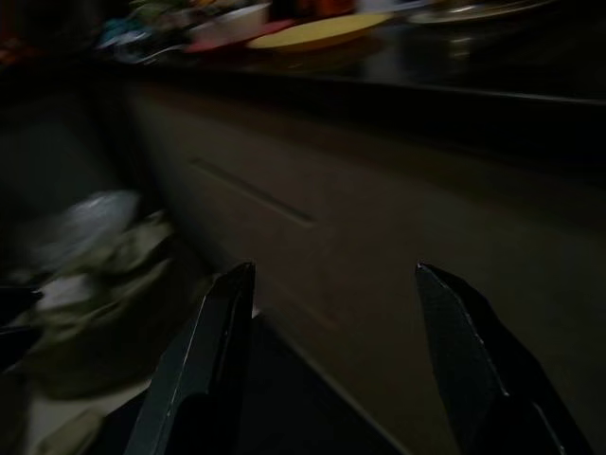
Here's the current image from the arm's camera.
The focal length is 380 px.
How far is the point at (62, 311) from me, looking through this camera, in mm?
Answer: 955 mm.
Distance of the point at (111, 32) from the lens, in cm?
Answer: 120.7 cm.
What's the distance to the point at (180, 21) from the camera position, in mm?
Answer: 1158 mm.
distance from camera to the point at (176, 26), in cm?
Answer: 117.2 cm.
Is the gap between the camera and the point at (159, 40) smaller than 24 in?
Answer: No.
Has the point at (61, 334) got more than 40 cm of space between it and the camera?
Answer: Yes.
